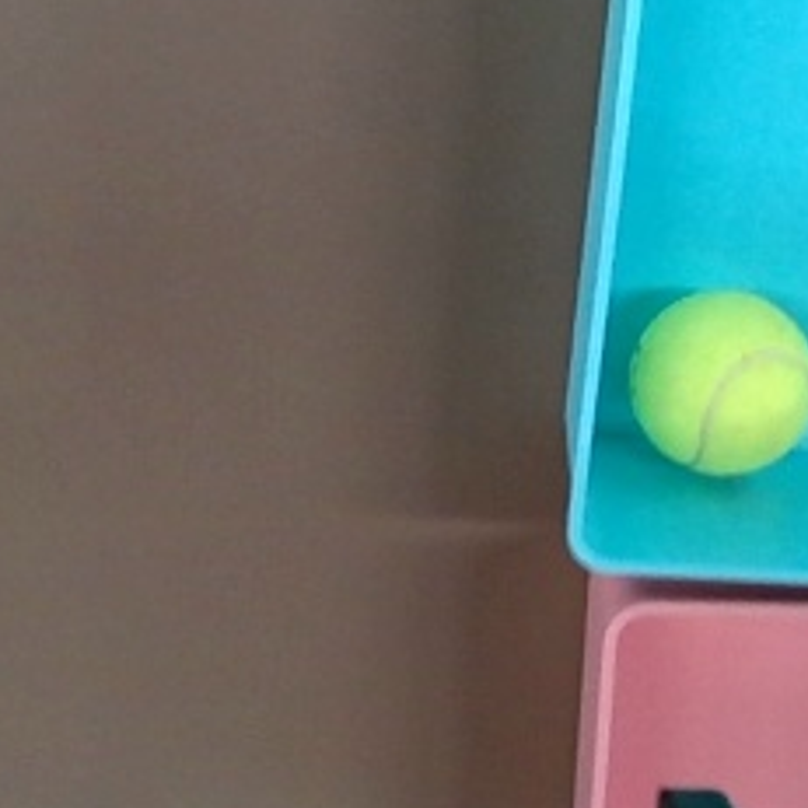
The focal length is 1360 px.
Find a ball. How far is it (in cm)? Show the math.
Pixel: (725, 365)
Endpoints: (724, 292), (724, 473)
Size in the image = 473 - 292 = 181 px
True size: about 6.4 cm
Distance = focal length * true size / size in the image = 1360 * 6.4 / 181 = 48.1 cm
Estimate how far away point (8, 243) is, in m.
0.518
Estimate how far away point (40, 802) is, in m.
0.588
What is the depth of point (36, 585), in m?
0.559
